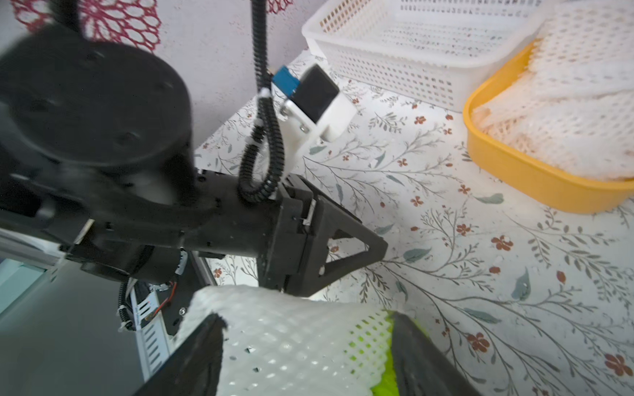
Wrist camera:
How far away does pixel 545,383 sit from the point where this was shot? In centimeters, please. 20.6
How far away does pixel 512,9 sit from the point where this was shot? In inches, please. 15.8
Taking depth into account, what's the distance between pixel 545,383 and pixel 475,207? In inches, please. 6.0
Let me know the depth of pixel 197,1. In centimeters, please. 50.0
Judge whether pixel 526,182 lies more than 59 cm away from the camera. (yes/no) No.
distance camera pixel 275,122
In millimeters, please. 154
